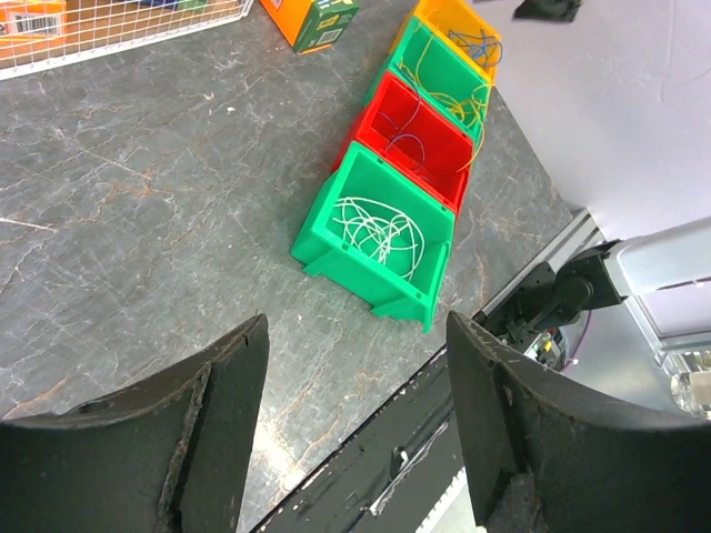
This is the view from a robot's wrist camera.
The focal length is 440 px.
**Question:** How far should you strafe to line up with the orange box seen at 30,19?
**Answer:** left: 259 millimetres

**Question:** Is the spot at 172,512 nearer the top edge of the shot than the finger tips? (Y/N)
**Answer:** N

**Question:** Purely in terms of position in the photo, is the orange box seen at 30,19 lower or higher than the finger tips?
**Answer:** higher

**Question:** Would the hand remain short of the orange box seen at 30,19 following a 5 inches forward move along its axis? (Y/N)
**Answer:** Y

